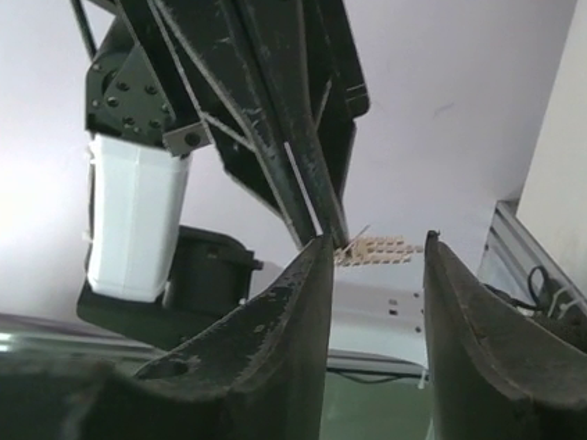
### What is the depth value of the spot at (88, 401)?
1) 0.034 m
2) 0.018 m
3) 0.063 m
1

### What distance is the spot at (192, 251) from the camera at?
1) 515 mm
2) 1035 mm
1

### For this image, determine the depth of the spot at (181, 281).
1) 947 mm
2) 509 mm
2

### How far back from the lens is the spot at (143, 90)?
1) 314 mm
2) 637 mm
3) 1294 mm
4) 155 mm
1

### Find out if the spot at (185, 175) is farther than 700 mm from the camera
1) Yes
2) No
2

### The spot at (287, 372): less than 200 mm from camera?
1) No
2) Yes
2

